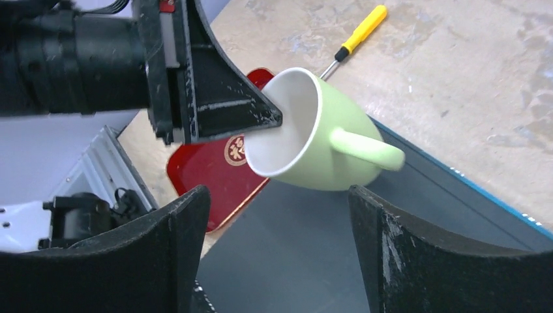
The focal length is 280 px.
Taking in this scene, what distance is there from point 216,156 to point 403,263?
1.316ft

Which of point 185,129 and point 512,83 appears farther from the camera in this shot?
point 512,83

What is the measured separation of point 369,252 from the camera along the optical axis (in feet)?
0.378

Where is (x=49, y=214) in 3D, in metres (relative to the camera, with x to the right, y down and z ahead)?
(-0.280, 0.065, 0.337)

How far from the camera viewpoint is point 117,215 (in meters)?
0.469

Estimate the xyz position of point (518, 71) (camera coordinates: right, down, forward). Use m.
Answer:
(0.264, -0.100, 0.312)

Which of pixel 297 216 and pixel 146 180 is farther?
pixel 146 180

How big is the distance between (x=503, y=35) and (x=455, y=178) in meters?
0.202

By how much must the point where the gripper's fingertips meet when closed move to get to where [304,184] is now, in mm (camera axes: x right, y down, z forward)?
(18, 1, 55)

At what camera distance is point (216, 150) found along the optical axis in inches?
18.16

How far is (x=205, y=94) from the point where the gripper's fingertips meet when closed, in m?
0.093

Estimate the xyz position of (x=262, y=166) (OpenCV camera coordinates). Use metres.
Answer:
(-0.015, 0.004, 0.219)

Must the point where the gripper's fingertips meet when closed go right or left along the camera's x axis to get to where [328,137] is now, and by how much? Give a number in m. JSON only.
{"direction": "right", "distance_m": 0.031}

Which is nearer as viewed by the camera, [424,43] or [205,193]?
[205,193]

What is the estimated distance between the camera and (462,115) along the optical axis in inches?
12.73

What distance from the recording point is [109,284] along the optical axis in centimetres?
6.3

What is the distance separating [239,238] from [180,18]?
0.843 ft

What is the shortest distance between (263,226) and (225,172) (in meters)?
0.136

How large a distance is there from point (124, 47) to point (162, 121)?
0.045 metres

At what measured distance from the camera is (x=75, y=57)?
0.147 m

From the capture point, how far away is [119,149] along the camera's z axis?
580mm

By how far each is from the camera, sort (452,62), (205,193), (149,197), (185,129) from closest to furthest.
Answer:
(205,193), (185,129), (452,62), (149,197)

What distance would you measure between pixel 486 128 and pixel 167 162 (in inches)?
17.84

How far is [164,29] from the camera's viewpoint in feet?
0.516

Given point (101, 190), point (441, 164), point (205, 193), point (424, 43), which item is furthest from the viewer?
point (101, 190)

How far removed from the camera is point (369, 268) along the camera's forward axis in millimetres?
116

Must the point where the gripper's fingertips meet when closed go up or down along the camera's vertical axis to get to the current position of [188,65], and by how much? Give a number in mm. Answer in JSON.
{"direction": "up", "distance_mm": 74}
